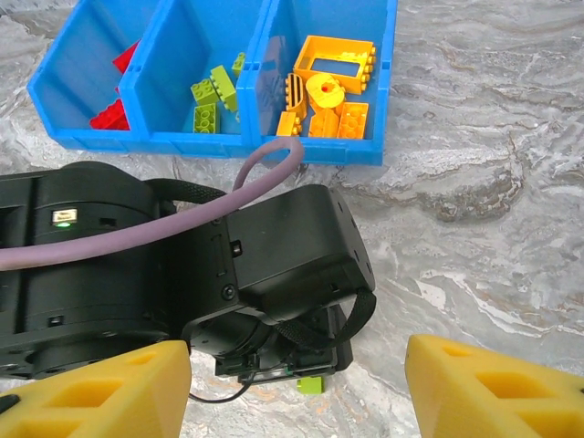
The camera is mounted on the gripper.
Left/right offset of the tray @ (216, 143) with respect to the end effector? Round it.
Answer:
Left: 9 cm
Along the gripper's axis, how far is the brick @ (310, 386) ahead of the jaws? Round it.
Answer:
17 cm
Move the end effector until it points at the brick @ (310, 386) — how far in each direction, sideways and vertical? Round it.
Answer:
Right: 2 cm, down: 22 cm
